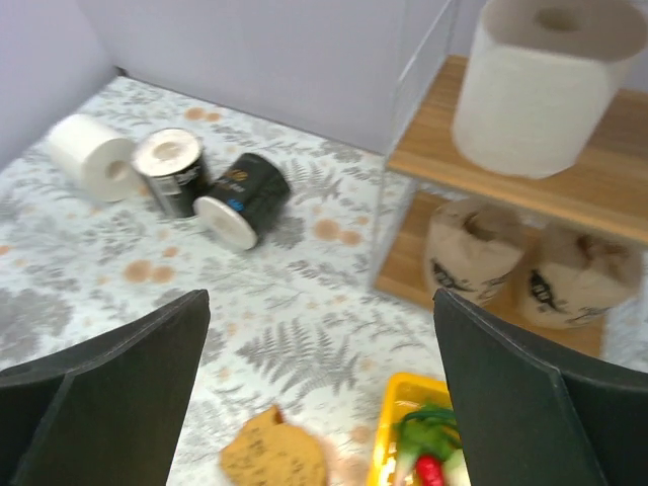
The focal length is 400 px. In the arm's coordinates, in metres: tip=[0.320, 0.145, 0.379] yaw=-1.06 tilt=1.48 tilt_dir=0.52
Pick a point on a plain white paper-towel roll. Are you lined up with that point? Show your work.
Plain white paper-towel roll: at (550, 63)
Spot straight below the gripper: (340, 447)
Offset right in the image ≈ 0.144 m
Offset up in the image ≈ 0.173 m
Image right, in the arm's axes = (cos(yaw), sin(yaw)) = (cos(-1.06), sin(-1.06)) = (0.489, -0.872)
Image up, in the arm's axes = (-sin(yaw), cos(yaw)) = (0.872, 0.489)
Move = offset right * image right + offset up * image up = 0.144 * (0.489, -0.872) + 0.173 * (0.872, 0.489) = (0.221, -0.041) m
Goal = tip + move = (0.320, 0.145) + (0.221, -0.041) = (0.541, 0.104) m
Distance to move = sqrt(0.221^2 + (-0.041)^2) = 0.225 m
Lined up (within 0.02 m)? 0.225 >= 0.02, so no
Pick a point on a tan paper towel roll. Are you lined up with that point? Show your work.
Tan paper towel roll: at (476, 237)
Spot straight below the gripper: (340, 447)
Offset right in the image ≈ 0.158 m
Offset up in the image ≈ 0.197 m
Image right, in the arm's axes = (cos(yaw), sin(yaw)) = (cos(-1.06), sin(-1.06)) = (0.489, -0.872)
Image up, in the arm's axes = (-sin(yaw), cos(yaw)) = (0.872, 0.489)
Move = offset right * image right + offset up * image up = 0.158 * (0.489, -0.872) + 0.197 * (0.872, 0.489) = (0.249, -0.041) m
Goal = tip + move = (0.320, 0.145) + (0.249, -0.041) = (0.569, 0.104) m
Distance to move = sqrt(0.249^2 + (-0.041)^2) = 0.252 m
Lined up (within 0.02 m)? 0.252 >= 0.02, so no
